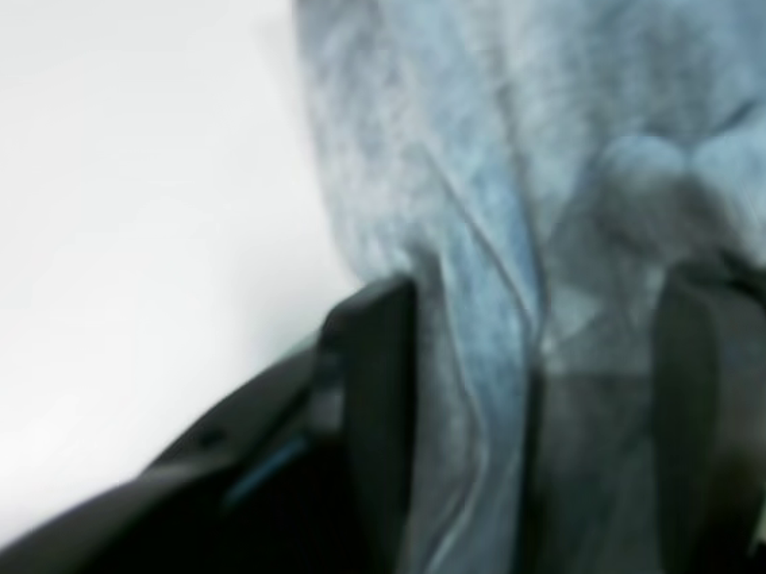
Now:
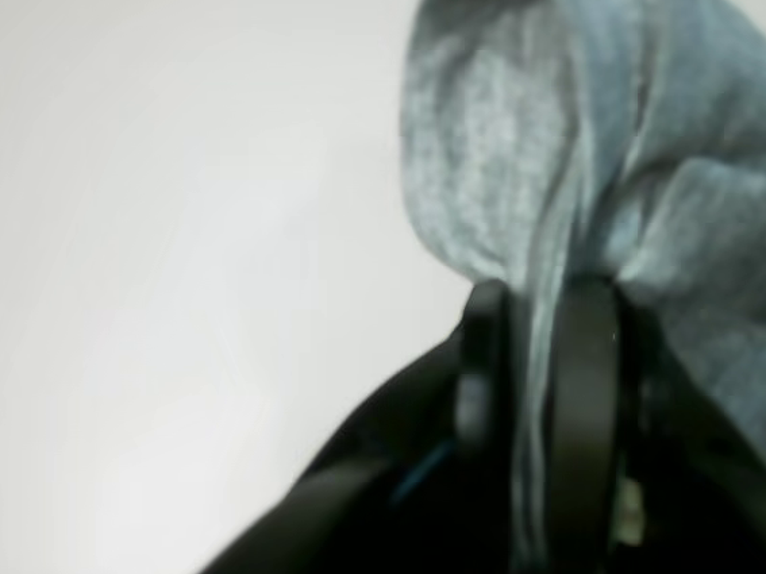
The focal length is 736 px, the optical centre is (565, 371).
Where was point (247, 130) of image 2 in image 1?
out of view
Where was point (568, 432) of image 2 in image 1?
moved
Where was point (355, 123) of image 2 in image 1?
out of view
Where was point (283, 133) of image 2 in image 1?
out of view
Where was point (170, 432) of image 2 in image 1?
out of view
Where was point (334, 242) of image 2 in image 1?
out of view
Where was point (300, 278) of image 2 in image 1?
out of view
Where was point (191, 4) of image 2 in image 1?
out of view
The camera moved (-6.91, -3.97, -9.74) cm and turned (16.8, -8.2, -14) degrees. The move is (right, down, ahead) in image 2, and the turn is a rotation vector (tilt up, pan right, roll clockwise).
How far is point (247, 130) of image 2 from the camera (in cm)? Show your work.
In image 1: out of view, so can't triangulate
Estimated depth ≈ 18.5 cm
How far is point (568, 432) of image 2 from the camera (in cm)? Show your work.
In image 1: it moved, so can't triangulate
Estimated depth ≈ 9.6 cm
